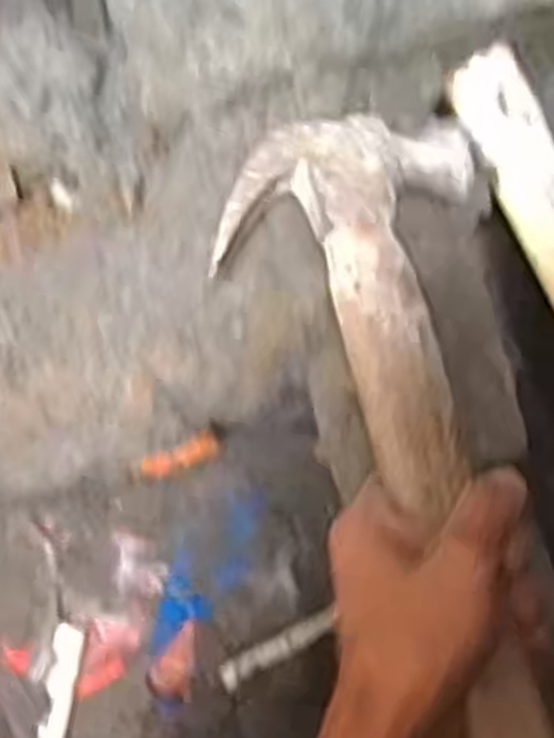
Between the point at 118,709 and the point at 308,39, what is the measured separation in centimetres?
64.5

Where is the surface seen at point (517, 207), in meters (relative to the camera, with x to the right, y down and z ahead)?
(0.108, -0.072, 0.462)

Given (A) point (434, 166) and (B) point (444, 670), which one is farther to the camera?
(A) point (434, 166)

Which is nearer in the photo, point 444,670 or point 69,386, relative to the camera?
point 444,670

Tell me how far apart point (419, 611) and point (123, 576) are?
0.564 meters

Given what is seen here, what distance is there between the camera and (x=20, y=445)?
1.625 feet

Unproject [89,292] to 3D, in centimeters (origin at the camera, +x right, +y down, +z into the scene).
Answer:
(-8.6, -3.4, 49.0)

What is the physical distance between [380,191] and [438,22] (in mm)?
76

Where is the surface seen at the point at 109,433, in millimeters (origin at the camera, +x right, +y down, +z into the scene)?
(-79, 32, 498)

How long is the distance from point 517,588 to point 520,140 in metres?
0.197

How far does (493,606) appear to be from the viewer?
1.217 feet

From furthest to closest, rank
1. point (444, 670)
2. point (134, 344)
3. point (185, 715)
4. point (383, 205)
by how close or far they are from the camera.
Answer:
point (185, 715) > point (134, 344) > point (383, 205) > point (444, 670)

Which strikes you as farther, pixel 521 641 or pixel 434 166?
pixel 434 166

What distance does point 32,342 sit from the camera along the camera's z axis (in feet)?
1.644

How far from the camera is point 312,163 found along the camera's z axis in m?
0.442

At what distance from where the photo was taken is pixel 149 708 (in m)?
0.864

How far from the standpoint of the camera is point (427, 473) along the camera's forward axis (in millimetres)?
402

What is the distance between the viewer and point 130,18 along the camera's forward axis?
18.28 inches

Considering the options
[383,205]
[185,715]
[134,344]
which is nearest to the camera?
[383,205]

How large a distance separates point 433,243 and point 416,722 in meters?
0.228

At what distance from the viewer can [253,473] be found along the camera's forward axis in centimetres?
85.8

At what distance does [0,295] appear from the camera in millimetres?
518

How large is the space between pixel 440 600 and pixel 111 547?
0.567m
